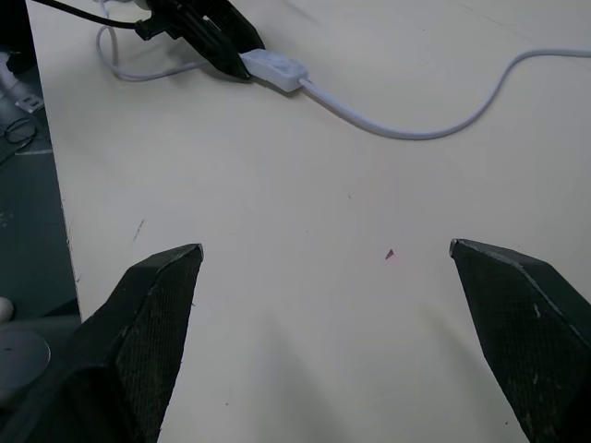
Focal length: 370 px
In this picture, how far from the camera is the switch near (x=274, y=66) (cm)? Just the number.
29.1
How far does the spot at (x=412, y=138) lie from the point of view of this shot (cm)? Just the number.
25.6
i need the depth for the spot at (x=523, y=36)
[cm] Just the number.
31.8
